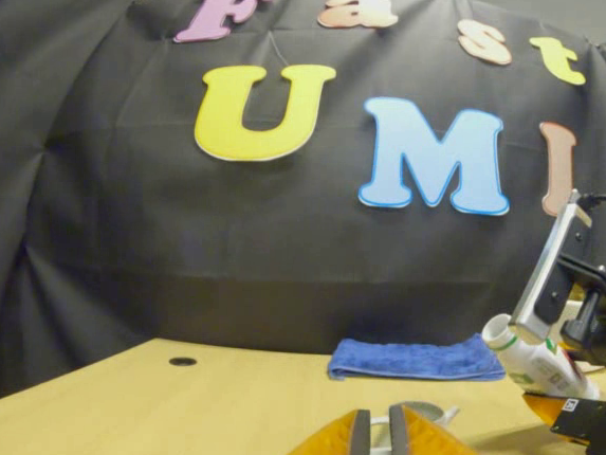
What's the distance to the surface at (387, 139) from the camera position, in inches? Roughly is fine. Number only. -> 32
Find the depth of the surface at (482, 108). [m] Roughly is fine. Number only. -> 0.82
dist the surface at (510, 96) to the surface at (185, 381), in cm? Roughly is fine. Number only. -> 119
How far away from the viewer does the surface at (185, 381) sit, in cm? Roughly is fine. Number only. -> 54
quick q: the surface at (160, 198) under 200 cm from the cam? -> yep
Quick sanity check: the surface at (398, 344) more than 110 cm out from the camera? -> nope
